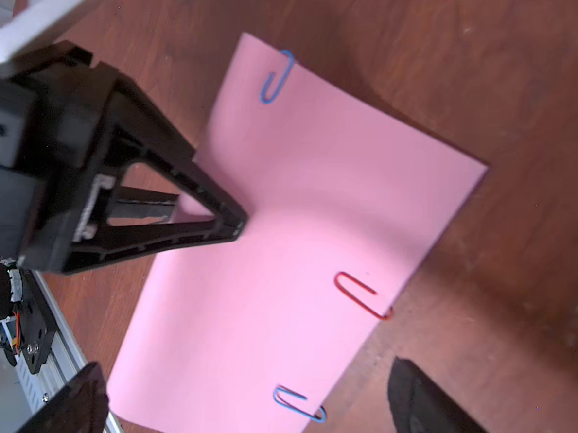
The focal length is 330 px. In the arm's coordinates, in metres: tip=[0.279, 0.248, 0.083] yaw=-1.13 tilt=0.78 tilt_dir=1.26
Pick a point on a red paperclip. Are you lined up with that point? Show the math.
Red paperclip: pixel (360, 295)
Where the gripper would land if lowered vertically: (343, 315)
Offset right in the picture ≈ 0.008 m
Offset up in the picture ≈ 0.010 m
Picture right, in the arm's axes = (cos(yaw), sin(yaw)) = (cos(-1.13), sin(-1.13)) = (0.427, -0.904)
Picture up, in the arm's axes = (-sin(yaw), cos(yaw)) = (0.904, 0.427)
Move = offset right · picture right + offset up · picture up = 0.008 · (0.427, -0.904) + 0.010 · (0.904, 0.427) = (0.012, -0.003) m
New position = tip + move = (0.279, 0.248) + (0.012, -0.003) = (0.291, 0.245) m
Distance to move = √(0.012² + (-0.003)²) = 0.012 m
Lined up (within 0.02 m)? 0.012 < 0.02, so yes
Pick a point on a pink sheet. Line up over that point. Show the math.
Pink sheet: pixel (304, 210)
Where the gripper would land if lowered vertically: (343, 315)
Offset right in the picture ≈ -0.019 m
Offset up in the picture ≈ 0.047 m
Picture right, in the arm's axes = (cos(yaw), sin(yaw)) = (cos(-1.13), sin(-1.13)) = (0.427, -0.904)
Picture up, in the arm's axes = (-sin(yaw), cos(yaw)) = (0.904, 0.427)
Move = offset right · picture right + offset up · picture up = -0.019 · (0.427, -0.904) + 0.047 · (0.904, 0.427) = (0.034, 0.037) m
New position = tip + move = (0.279, 0.248) + (0.034, 0.037) = (0.313, 0.285) m
Distance to move = √(0.034² + 0.037²) = 0.050 m
Lined up already (within 0.02 m)? 0.050 ≥ 0.02, so no
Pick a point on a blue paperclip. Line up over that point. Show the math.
Blue paperclip: pixel (297, 405)
Where the gripper would land if lowered vertically: (343, 315)
Offset right in the picture ≈ -0.024 m
Offset up in the picture ≈ -0.047 m
Picture right, in the arm's axes = (cos(yaw), sin(yaw)) = (cos(-1.13), sin(-1.13)) = (0.427, -0.904)
Picture up, in the arm's axes = (-sin(yaw), cos(yaw)) = (0.904, 0.427)
Move = offset right · picture right + offset up · picture up = -0.024 · (0.427, -0.904) + (-0.047) · (0.904, 0.427) = (-0.053, 0.002) m
New position = tip + move = (0.279, 0.248) + (-0.053, 0.002) = (0.226, 0.250) m
Distance to move = √((-0.053)² + 0.002²) = 0.053 m
Lined up already (within 0.02 m)? 0.053 ≥ 0.02, so no
